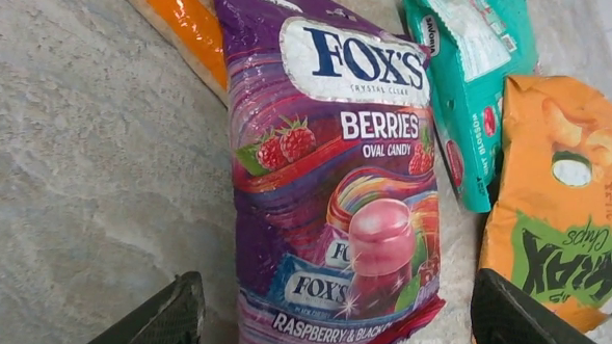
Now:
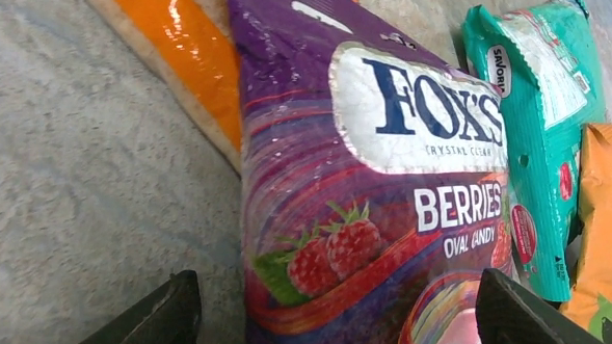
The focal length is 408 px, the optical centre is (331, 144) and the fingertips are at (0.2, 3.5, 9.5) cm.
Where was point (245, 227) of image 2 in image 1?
[230, 134]
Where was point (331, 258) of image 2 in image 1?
[283, 149]
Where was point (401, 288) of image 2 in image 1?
[331, 171]
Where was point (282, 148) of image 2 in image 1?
[249, 83]
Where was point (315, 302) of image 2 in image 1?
[273, 174]
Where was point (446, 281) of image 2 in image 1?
[364, 171]
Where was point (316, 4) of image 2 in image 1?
out of view
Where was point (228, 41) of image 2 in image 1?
[215, 19]
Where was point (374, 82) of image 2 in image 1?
[311, 42]
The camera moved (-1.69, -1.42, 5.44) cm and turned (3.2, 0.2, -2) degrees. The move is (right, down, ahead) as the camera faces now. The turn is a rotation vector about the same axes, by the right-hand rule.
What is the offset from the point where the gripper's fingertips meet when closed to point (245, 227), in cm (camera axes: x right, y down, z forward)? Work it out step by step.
Same point in image 1: (230, 134)
Lens distortion: small
Without the rotation = (230, 134) rotated by (-3.2, -0.2, 2) degrees = (229, 153)
Shift in y = 153 - 227 = -74 px
Pixels from centre = 153 - 144 = 9 px
Depth = (focal length * move down - pixels from centre * move ahead) / shift = (408 * (-1.42) - 9 * 5.44) / (-74) = (-579.36 - 48.96) / (-74) = -628.32 / (-74) = 8.5 cm
Right of the camera = (x - centre x) * depth / focal length = (245 - 331) * 8.5 / 408 = -1.8 cm
Down from the camera = (y - centre y) * depth / focal length = (227 - 144) * 8.5 / 408 = 1.7 cm
Offset = (right, down, depth) - fingertips = (-1.8, 1.7, 8.5) - (0.2, 3.5, 9.5) = (-2.0, -1.8, -1.0) cm
If I closed now, would that point be between the fingertips? no
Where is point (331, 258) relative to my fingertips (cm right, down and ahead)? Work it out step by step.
Same point in image 1: (283, 149)
Lens distortion: small
Without the rotation = (283, 149) rotated by (-3.2, -0.2, 2) degrees = (281, 170)
Shift in y = 170 - 258 = -88 px
Pixels from centre = 170 - 144 = 26 px
Depth = (focal length * move down - pixels from centre * move ahead) / shift = (408 * (-1.42) - 26 * 5.44) / (-88) = (-579.36 - 141.44) / (-88) = -720.8 / (-88) = 8.2 cm
Right of the camera = (x - centre x) * depth / focal length = (331 - 331) * 8.2 / 408 = 0.0 cm
Down from the camera = (y - centre y) * depth / focal length = (258 - 144) * 8.2 / 408 = 2.3 cm
Offset = (right, down, depth) - fingertips = (0.0, 2.3, 8.2) - (0.2, 3.5, 9.5) = (-0.2, -1.2, -1.3) cm
If I closed now, would that point be between the fingertips? maybe
